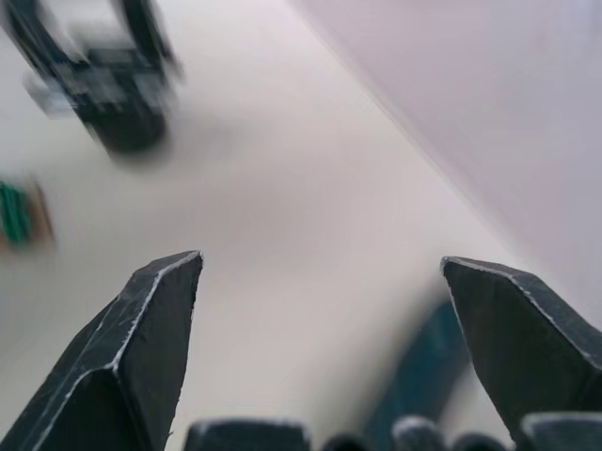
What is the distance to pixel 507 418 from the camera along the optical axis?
72 millimetres

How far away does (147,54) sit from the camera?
195 millimetres

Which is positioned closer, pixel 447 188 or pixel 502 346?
pixel 502 346

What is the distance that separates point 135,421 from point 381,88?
292mm

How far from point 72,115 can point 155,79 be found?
0.300 ft

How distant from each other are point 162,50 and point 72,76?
0.047 m

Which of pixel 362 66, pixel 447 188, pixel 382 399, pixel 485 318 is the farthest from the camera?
pixel 362 66

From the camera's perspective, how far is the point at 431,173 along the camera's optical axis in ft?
0.838

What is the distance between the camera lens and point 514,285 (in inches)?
2.85

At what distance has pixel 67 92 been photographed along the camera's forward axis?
7.71 inches

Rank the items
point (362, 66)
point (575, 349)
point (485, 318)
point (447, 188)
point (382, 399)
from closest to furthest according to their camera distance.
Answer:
point (575, 349) < point (485, 318) < point (382, 399) < point (447, 188) < point (362, 66)

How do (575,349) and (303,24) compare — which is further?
(303,24)

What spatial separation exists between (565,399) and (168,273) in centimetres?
7.5

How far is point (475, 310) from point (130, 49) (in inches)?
7.91

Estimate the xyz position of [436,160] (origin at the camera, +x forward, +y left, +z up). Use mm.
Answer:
(262, -94, 44)

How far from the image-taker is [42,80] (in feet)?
0.626

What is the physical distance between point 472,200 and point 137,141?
21.8 cm

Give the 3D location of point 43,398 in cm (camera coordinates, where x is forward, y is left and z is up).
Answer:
(5.4, 3.8, -2.6)

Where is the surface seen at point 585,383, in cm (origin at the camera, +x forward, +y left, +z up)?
(6.2, -4.7, -2.7)

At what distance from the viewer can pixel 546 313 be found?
0.065 m

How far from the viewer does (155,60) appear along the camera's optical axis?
198 mm

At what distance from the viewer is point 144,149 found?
0.239 meters

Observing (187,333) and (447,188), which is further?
(447,188)
